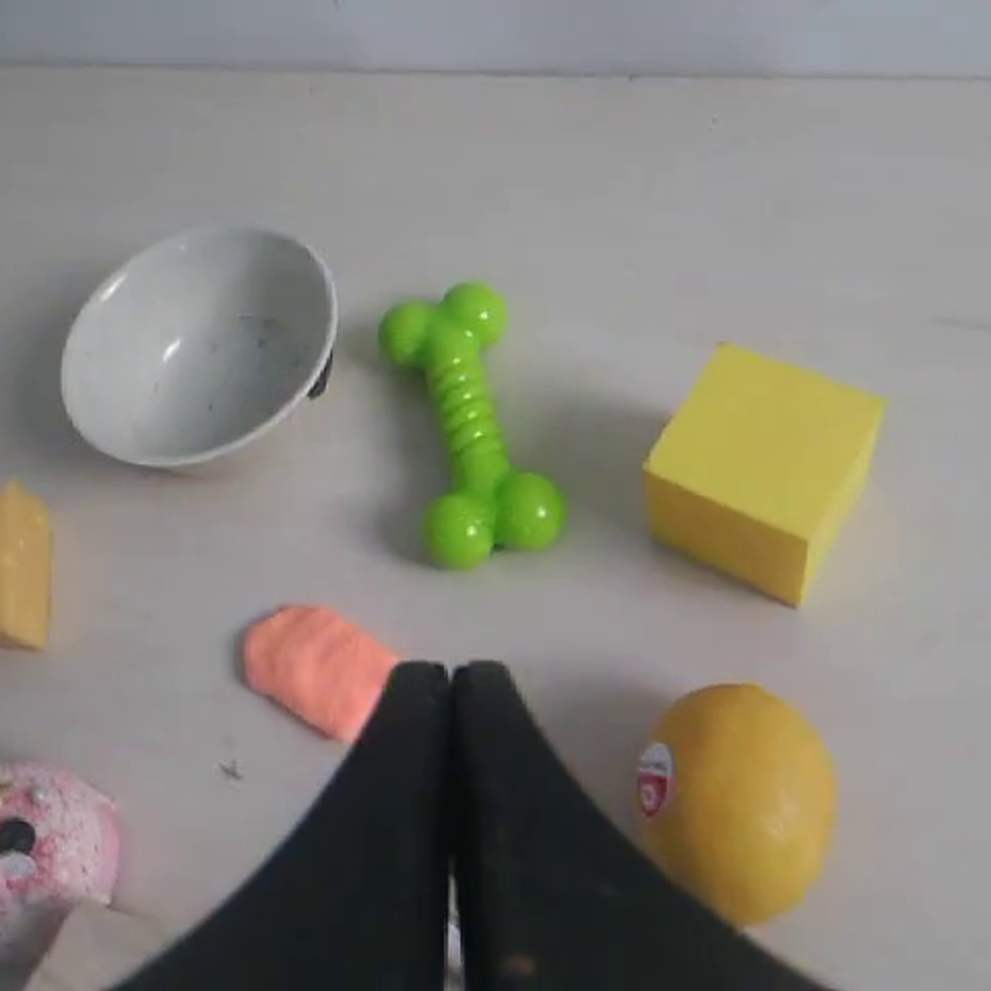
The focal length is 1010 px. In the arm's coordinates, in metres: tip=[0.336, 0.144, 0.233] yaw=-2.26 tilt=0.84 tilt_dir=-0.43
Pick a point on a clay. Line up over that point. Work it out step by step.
Clay: pixel (314, 665)
Where the gripper would land: (633, 877)
Error right in the image ≈ -0.116 m
Error up in the image ≈ 0.075 m
Image right, in the arm's axes = (cos(yaw), sin(yaw)) = (cos(-2.26), sin(-2.26)) = (-0.636, -0.772)
Image up, in the arm's axes = (-sin(yaw), cos(yaw)) = (0.772, -0.636)
Move = error right × image right + error up × image up = -0.116 × (-0.636, -0.772) + 0.075 × (0.772, -0.636) = (0.132, 0.042) m
Goal = tip + move = (0.336, 0.144) + (0.132, 0.042) = (0.468, 0.186) m
Distance to move = √(0.132² + 0.042²) = 0.139 m
Lined up to begin with (within 0.02 m)? 0.139 ≥ 0.02, so no
